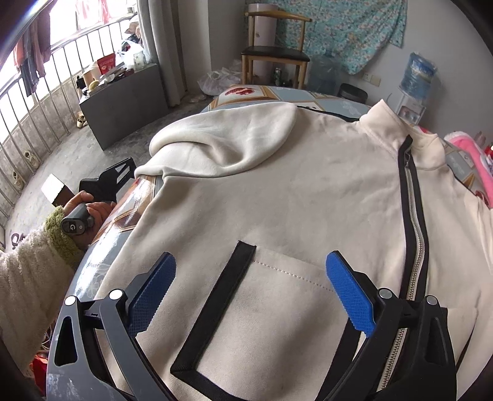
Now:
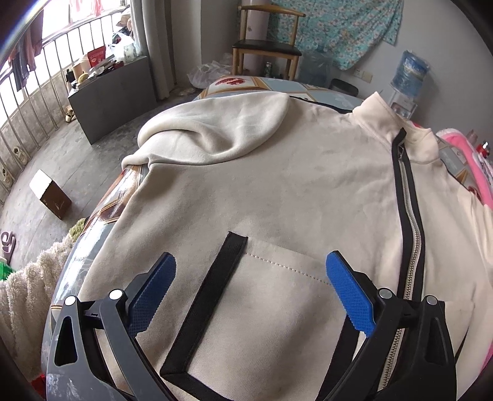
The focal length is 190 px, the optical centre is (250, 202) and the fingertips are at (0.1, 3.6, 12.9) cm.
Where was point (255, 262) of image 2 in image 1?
[262, 269]
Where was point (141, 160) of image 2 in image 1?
[155, 172]
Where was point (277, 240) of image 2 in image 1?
[283, 249]
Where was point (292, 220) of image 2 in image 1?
[298, 228]
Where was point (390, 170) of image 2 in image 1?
[395, 178]
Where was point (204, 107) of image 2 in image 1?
[214, 119]
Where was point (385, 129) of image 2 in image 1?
[391, 137]
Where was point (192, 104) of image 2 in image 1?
[203, 116]
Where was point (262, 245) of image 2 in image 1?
[269, 253]
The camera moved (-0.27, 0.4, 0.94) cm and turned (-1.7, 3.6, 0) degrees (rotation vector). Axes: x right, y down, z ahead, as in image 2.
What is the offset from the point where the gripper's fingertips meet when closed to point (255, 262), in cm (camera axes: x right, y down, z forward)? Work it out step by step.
Match in image 1: (262, 269)
Lens distortion: small
Corrected for the turn = (262, 269) rotated by (1.7, -3.6, 0) degrees = (250, 263)
Disparity in x = 250 - 255 = -5 px, too small to triangulate
Depth by eye ≈ 11.8 cm
Right of the camera = (x - centre x) · depth / focal length = (255 - 250) · 11.8 / 190 = 0.3 cm
Down from the camera = (y - centre y) · depth / focal length = (262 - 202) · 11.8 / 190 = 3.7 cm
Offset = (right, down, depth) - fingertips = (0.3, 3.7, 11.8) - (0.1, 3.6, 12.9) = (0.2, 0.1, -1.1) cm
Would the fingertips close on that exact spot? yes
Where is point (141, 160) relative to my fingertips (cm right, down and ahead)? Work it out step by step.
Match in image 1: (155, 172)
Lens distortion: too large to triangulate
Depth by eye ≈ 16.1 cm
Right of the camera ≈ -10.7 cm
Down from the camera ≈ -4.1 cm
Offset = (right, down, depth) - fingertips = (-10.7, -4.1, 16.1) - (0.1, 3.6, 12.9) = (-10.8, -7.7, 3.2) cm
Would the fingertips close on that exact spot? no
